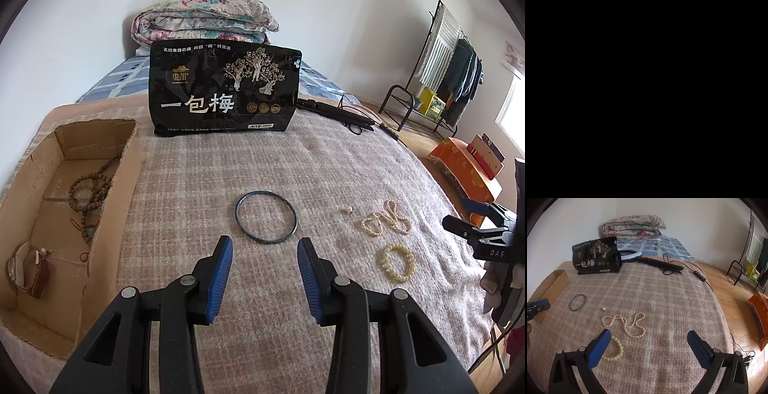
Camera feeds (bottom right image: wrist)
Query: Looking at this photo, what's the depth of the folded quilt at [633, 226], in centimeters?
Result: roughly 76.5 centimeters
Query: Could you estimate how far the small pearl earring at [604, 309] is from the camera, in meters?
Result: roughly 0.226 meters
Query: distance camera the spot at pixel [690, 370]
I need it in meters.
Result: roughly 0.140 meters
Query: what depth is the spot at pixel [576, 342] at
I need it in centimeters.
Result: roughly 16.0 centimeters
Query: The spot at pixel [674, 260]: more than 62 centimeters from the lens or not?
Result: no
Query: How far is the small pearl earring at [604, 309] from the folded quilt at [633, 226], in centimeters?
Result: roughly 102.2 centimeters
